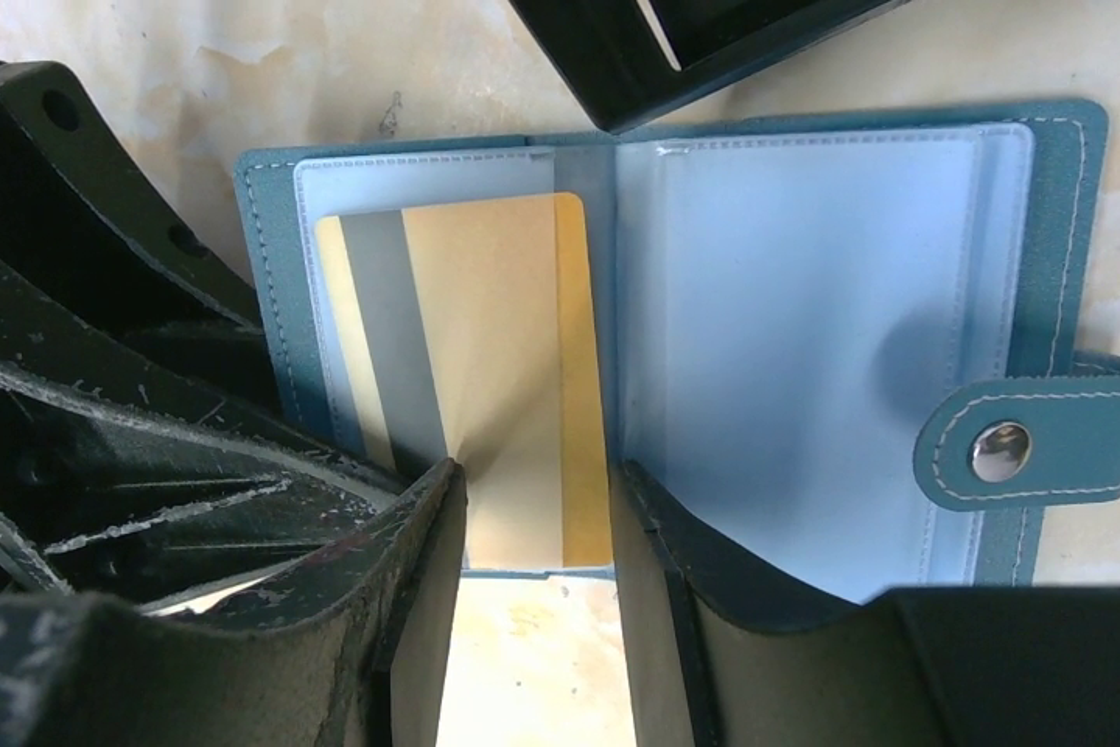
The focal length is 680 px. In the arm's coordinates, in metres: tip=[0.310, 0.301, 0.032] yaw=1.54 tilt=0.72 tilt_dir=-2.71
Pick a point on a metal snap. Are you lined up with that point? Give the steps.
Metal snap: at (1004, 444)
Where the gripper would land if lowered vertically: (539, 470)
Offset right in the image ≈ 0.085 m
Offset up in the image ≈ 0.019 m
Image right, in the arm's axes = (cos(yaw), sin(yaw)) = (cos(1.54), sin(1.54)) = (0.031, 1.000)
Image up, in the arm's axes = (-sin(yaw), cos(yaw)) = (-1.000, 0.031)
Move = offset right × image right + offset up × image up = 0.085 × (0.031, 1.000) + 0.019 × (-1.000, 0.031) = (-0.016, 0.086) m
Target = tip + move = (0.310, 0.301) + (-0.016, 0.086) = (0.294, 0.387) m
Length of the move = √((-0.016)² + 0.086²) = 0.087 m
Lined up (within 0.02 m)? 0.087 ≥ 0.02, so no
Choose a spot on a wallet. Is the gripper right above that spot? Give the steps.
Wallet: at (861, 403)
Where the gripper would land if lowered vertically: (539, 470)
Offset right in the image ≈ 0.064 m
Offset up in the image ≈ 0.020 m
Image right, in the arm's axes = (cos(yaw), sin(yaw)) = (cos(1.54), sin(1.54)) = (0.031, 1.000)
Image up, in the arm's axes = (-sin(yaw), cos(yaw)) = (-1.000, 0.031)
Move = offset right × image right + offset up × image up = 0.064 × (0.031, 1.000) + 0.020 × (-1.000, 0.031) = (-0.018, 0.065) m
Target = tip + move = (0.310, 0.301) + (-0.018, 0.065) = (0.292, 0.366) m
Length of the move = √((-0.018)² + 0.065²) = 0.067 m
Lined up (within 0.02 m)? 0.067 ≥ 0.02, so no
